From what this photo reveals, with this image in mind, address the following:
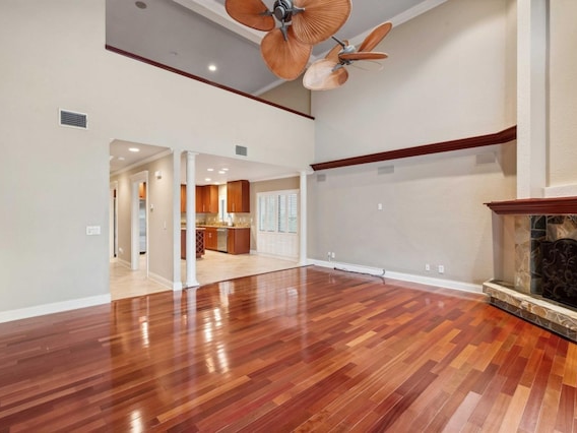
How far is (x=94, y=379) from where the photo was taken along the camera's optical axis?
2277 mm

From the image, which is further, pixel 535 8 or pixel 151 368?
pixel 535 8

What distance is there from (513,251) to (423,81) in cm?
349

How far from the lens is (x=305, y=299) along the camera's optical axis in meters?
4.55

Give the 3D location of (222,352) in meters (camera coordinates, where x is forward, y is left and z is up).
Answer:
(2.76, 0.65, -1.33)

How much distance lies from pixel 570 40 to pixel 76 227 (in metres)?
6.96

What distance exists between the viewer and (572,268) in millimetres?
3492

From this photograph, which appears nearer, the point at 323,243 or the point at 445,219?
the point at 445,219

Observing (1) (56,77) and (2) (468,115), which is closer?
(1) (56,77)

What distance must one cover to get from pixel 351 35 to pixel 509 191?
4637 millimetres

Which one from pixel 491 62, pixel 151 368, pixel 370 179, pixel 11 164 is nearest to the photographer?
pixel 151 368

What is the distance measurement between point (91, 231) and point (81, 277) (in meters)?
0.69

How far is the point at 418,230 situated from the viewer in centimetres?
570

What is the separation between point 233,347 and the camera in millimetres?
2875

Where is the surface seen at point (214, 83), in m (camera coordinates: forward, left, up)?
(5.53, 1.45, 2.61)

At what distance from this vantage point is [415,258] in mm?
5735

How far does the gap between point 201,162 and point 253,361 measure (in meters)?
4.82

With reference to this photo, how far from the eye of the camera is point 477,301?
177 inches

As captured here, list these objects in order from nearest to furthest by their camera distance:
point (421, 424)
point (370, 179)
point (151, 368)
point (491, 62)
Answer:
1. point (421, 424)
2. point (151, 368)
3. point (491, 62)
4. point (370, 179)

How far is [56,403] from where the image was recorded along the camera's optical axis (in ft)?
6.52

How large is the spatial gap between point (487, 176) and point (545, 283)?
1.88 metres

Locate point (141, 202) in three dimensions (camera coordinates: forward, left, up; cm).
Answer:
(865, 456, 42)

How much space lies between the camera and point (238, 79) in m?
8.51
